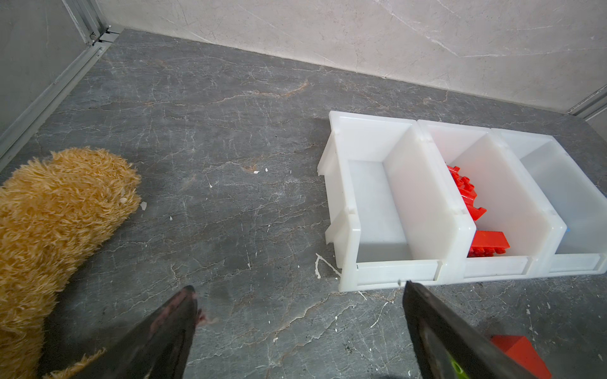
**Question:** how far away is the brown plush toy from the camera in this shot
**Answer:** 150 millimetres

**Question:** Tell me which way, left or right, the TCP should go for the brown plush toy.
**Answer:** left

